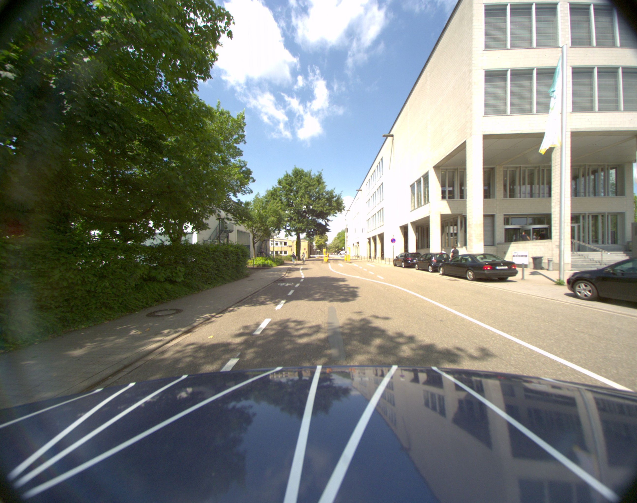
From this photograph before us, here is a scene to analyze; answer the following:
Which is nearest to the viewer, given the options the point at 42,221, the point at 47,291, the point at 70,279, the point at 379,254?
the point at 47,291

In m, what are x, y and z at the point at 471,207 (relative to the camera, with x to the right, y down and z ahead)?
(9.96, -3.01, 14.64)

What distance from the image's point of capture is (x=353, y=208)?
79.2m

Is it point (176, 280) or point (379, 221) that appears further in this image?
point (379, 221)

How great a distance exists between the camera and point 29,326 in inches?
153

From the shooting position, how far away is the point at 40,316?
4137 mm

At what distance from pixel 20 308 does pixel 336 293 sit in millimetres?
7742

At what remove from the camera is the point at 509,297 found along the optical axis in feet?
26.6

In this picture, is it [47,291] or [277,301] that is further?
[277,301]

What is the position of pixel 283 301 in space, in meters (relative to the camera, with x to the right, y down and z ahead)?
(-1.26, 1.64, 7.78)

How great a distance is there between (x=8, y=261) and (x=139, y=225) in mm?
3768

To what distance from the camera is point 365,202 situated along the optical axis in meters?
54.0

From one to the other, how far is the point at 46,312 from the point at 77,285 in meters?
0.64

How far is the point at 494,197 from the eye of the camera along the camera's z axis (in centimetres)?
2006

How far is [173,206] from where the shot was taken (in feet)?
22.4

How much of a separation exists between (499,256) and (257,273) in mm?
20703

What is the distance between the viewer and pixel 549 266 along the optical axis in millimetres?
14642

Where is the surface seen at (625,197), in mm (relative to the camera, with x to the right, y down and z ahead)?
(26417, -4864, 19352)

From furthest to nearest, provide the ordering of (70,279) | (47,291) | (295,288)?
(295,288)
(70,279)
(47,291)

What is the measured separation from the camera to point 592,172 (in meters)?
20.1

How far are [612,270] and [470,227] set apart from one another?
9.12 meters

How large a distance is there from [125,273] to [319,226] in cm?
4027

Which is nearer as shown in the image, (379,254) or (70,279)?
(70,279)
